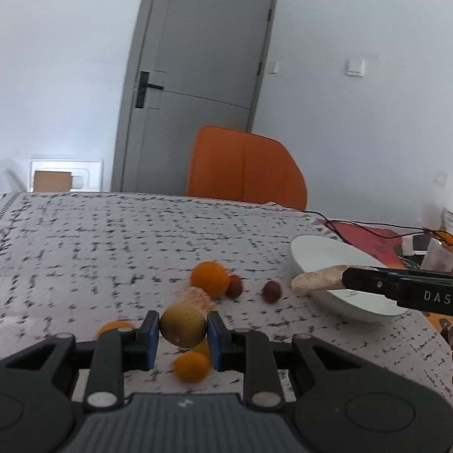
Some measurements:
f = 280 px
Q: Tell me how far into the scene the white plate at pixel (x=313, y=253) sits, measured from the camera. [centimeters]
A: 41.4 centimeters
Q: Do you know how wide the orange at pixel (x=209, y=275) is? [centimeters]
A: 4.1 centimeters
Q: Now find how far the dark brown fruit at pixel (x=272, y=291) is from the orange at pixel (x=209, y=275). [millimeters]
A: 82 millimeters
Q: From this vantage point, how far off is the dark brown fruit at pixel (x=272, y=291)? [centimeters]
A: 31.0 centimeters
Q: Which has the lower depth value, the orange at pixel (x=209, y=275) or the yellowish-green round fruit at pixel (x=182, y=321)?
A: the yellowish-green round fruit
